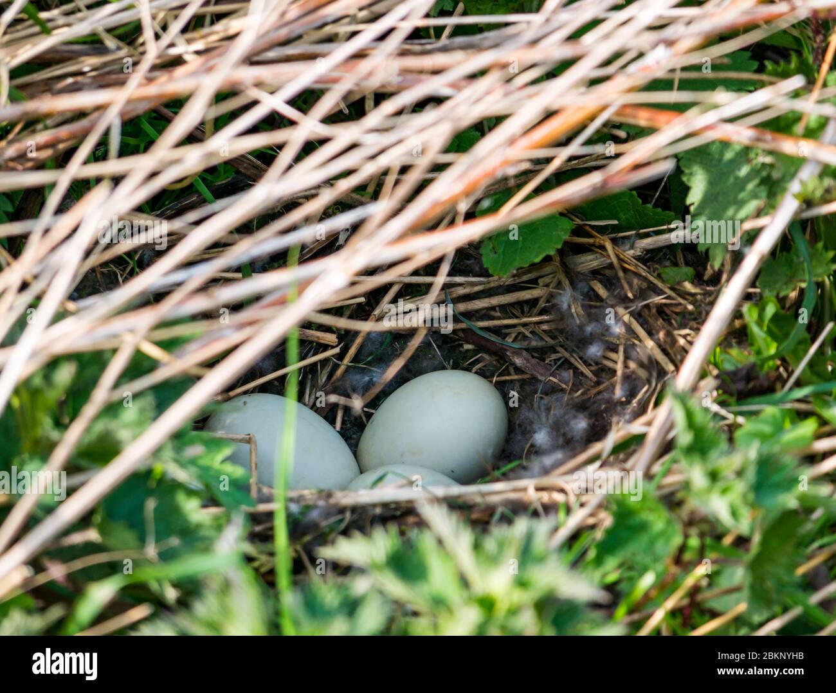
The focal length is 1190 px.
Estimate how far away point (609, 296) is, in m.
0.46
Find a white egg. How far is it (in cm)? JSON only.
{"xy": [267, 432], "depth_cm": 41.8}
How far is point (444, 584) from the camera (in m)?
0.30
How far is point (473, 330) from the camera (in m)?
0.47
